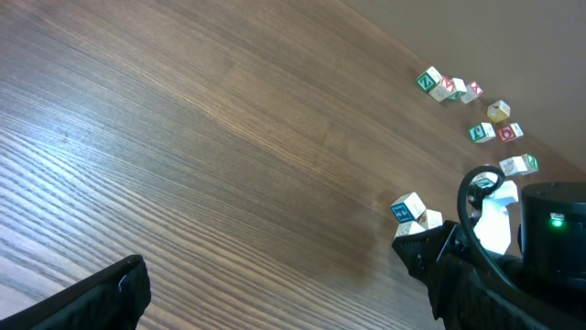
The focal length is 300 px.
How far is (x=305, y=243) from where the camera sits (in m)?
0.354

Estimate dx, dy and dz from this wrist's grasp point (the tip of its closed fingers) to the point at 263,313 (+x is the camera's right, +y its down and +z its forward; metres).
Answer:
(-0.031, 0.119, 0.211)

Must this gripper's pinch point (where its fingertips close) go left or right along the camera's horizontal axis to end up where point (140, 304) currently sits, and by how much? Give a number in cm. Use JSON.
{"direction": "left", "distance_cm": 4.7}

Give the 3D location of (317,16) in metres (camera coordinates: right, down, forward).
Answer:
(0.041, -0.265, 0.525)

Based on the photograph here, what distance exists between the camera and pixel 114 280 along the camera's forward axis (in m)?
0.079

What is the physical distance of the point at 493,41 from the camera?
1.826ft

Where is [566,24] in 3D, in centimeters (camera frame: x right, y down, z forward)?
(46.0, -23.8, 49.8)

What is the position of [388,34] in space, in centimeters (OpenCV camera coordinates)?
(19.1, -26.5, 59.7)

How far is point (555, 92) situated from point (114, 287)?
0.796 metres

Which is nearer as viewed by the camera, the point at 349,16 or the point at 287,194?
the point at 287,194

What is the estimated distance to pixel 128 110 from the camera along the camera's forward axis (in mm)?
328

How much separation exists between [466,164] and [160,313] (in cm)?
53.1

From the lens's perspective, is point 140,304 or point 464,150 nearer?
point 140,304

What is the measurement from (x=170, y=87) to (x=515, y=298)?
37.6 cm

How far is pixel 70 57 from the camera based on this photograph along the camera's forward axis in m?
0.325

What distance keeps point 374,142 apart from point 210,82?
0.257 metres

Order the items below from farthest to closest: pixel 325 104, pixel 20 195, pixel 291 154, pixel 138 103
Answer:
pixel 325 104 > pixel 291 154 > pixel 138 103 > pixel 20 195

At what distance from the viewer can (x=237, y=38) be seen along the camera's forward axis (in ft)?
1.414

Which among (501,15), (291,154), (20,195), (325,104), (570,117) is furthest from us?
(570,117)

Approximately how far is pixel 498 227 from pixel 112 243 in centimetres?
38.0

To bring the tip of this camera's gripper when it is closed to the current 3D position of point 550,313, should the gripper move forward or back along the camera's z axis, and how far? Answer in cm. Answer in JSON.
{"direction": "back", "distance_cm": 3.7}

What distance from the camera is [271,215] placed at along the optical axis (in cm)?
35.0

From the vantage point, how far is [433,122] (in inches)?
21.49

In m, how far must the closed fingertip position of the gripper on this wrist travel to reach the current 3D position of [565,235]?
0.204

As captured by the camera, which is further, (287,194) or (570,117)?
(570,117)

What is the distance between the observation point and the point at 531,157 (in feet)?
1.930

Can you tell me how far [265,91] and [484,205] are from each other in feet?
0.979
